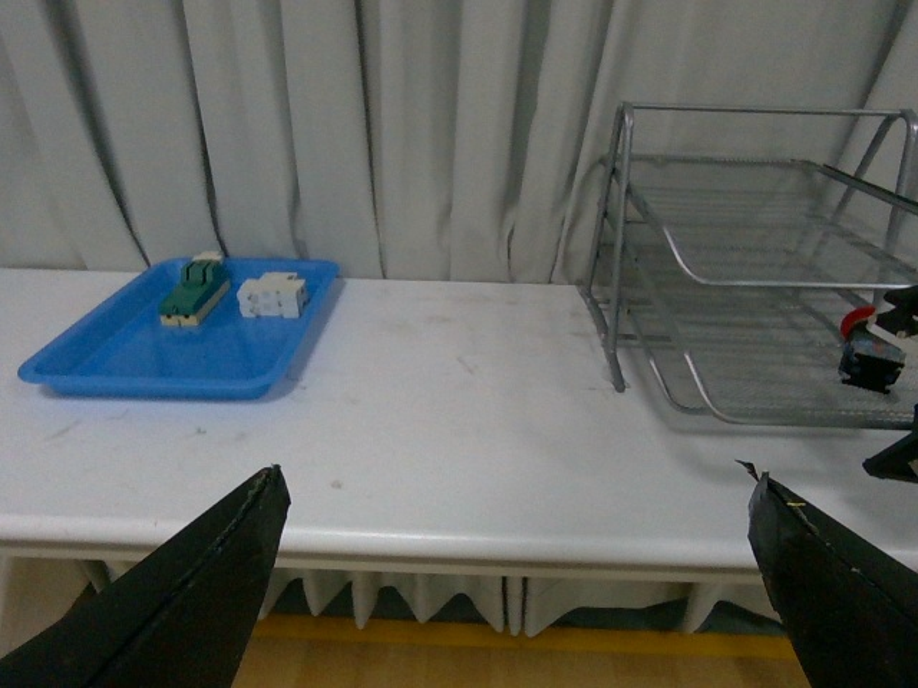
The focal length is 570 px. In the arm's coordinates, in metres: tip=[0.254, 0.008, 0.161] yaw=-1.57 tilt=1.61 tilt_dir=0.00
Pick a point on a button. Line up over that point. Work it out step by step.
Button: pixel (864, 351)
Where the gripper would land: below the picture
Offset right in the picture ≈ 0.291 m
Offset up in the picture ≈ 0.283 m
Picture right, in the arm's axes = (cos(yaw), sin(yaw)) = (cos(-1.57), sin(-1.57)) = (0.001, -1.000)
Picture up, in the arm's axes = (-sin(yaw), cos(yaw)) = (1.000, 0.001)
Move = offset right · picture right + offset up · picture up = 0.291 · (0.001, -1.000) + 0.283 · (1.000, 0.001) = (0.283, -0.291) m
New position = tip + move = (0.254, 0.008) + (0.283, -0.291) = (0.537, -0.283) m
Distance to move = √(0.283² + (-0.291)²) = 0.406 m
Lined up before the move (within 0.02 m)? 0.406 ≥ 0.02, so no
